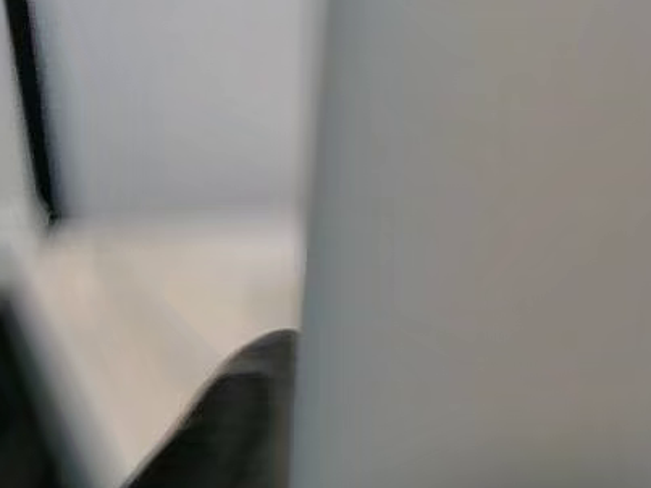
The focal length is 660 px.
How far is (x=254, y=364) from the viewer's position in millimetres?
68

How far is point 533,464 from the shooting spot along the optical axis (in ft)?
0.187

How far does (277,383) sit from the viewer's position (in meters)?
0.065

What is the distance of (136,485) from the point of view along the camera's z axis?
0.064 metres

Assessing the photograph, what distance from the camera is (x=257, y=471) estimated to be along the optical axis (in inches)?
2.37

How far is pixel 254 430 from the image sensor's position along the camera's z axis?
6.2 centimetres

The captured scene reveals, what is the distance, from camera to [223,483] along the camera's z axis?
6.0 centimetres
